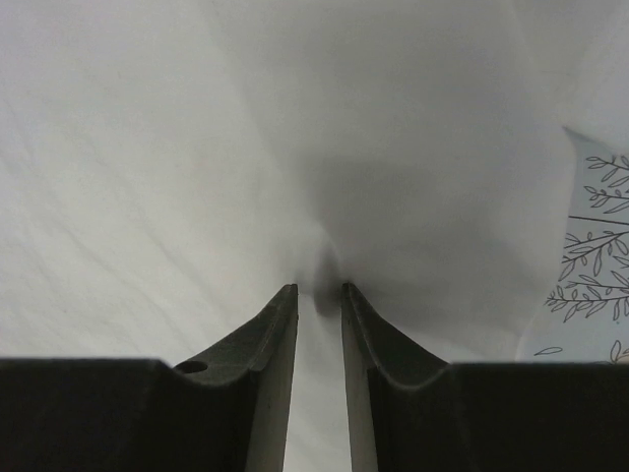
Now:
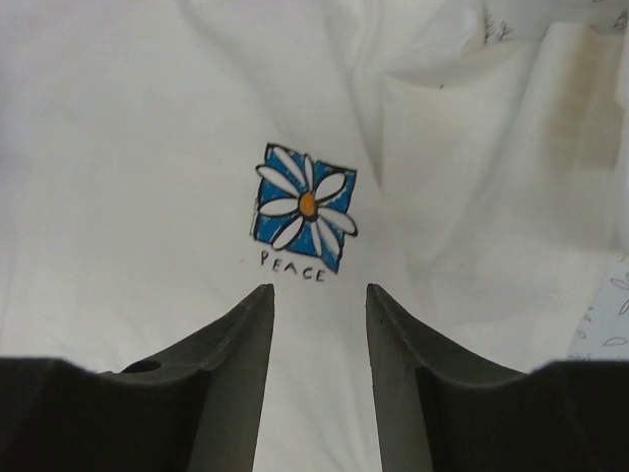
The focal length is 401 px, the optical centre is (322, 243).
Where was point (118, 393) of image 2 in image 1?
on the gripper
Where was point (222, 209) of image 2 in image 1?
out of view
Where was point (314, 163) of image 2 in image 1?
out of view
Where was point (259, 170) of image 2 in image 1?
out of view
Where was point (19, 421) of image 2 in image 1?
on the gripper
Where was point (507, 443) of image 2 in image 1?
on the gripper
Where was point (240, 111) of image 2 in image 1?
out of view
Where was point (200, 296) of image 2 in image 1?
[33, 91]
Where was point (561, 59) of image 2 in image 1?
out of view
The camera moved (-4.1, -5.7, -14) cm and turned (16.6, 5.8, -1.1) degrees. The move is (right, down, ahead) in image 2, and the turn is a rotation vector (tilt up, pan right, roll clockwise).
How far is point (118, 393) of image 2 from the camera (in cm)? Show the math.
In image 1: it moves with the camera, so can't triangulate
Estimated depth ≈ 4.3 cm
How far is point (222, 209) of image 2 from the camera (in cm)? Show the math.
In image 1: out of view, so can't triangulate
Estimated depth ≈ 28.0 cm
